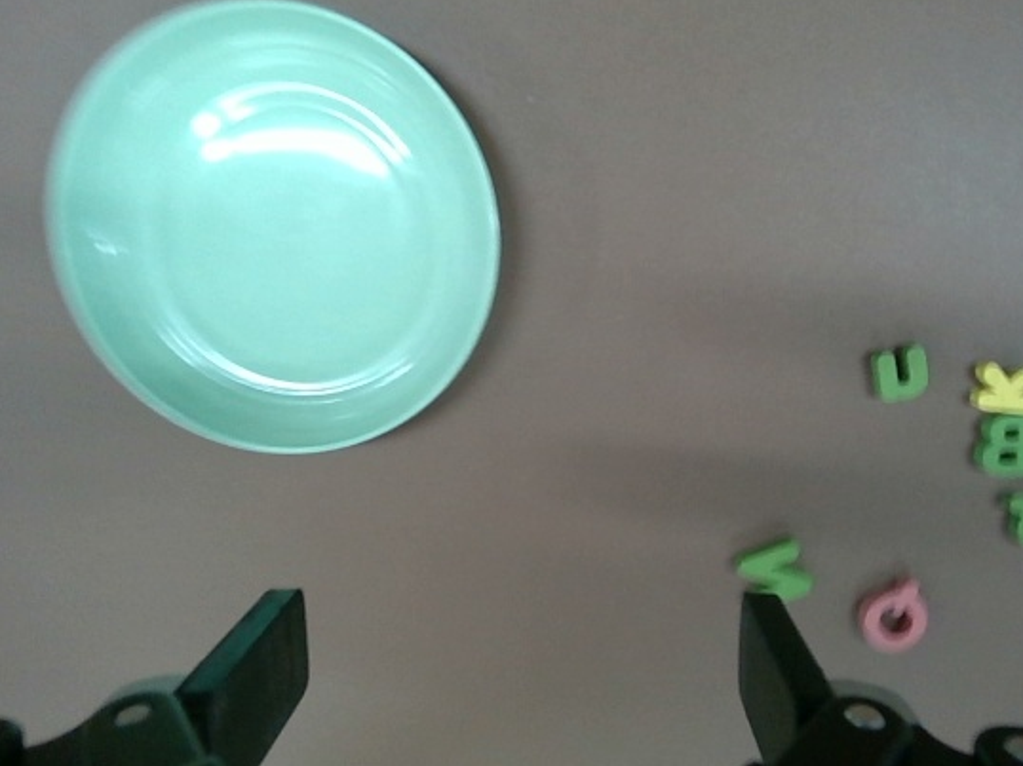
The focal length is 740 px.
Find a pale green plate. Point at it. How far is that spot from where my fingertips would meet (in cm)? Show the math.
Where the fingertips would meet: at (522, 634), depth ≈ 16.4 cm
Pale green plate: at (272, 223), depth ≈ 34.3 cm
Forward = object depth - fingertip depth = 34.3 - 16.4 = 17.9 cm
Right of the fingertips ≈ -12.8 cm
Down from the fingertips ≈ -12.4 cm
Straight-line distance = √(forward² + right² + down²) = √(17.9² + (-12.8)² + (-12.4)²) = 25.3 cm
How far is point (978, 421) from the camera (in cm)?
36.3
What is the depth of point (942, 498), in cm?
37.3
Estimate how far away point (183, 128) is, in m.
0.333
